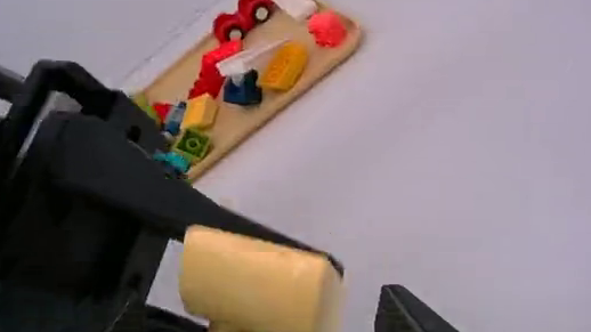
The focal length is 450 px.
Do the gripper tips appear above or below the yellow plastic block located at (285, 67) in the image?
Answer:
In the image, the gripper tips are below the yellow plastic block located at (285, 67).
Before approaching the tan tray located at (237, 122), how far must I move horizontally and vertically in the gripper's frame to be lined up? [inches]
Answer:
Aligning the claw with the tan tray located at (237, 122) in the gripper frame takes 1.0 inches to the left and 5.0 inches down.
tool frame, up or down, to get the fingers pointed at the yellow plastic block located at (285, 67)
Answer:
To aim directly at the yellow plastic block located at (285, 67), the end effector must shift, in its own frame, down.
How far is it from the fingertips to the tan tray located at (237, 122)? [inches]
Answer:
The fingertips are 16.9 inches from the tan tray located at (237, 122).
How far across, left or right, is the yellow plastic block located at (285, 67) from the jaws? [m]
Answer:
Estimate: 0.028 metres to the right.
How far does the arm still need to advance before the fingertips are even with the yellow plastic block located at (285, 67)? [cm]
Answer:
41.2 centimetres ahead.
